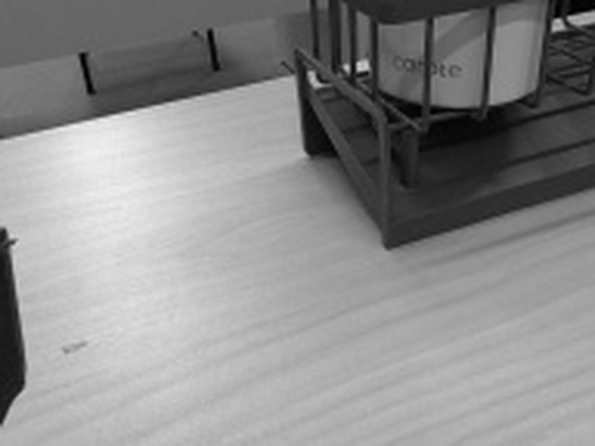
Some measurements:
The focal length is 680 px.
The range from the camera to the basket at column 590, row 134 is 13 in.
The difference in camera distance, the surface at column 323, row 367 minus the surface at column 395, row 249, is -2 in.
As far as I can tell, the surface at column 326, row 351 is 9 in from the camera.
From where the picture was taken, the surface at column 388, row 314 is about 10 in away.
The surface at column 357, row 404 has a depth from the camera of 9 in.
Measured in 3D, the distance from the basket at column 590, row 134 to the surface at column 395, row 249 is 5 in.
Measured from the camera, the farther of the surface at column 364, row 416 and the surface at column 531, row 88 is the surface at column 531, row 88.
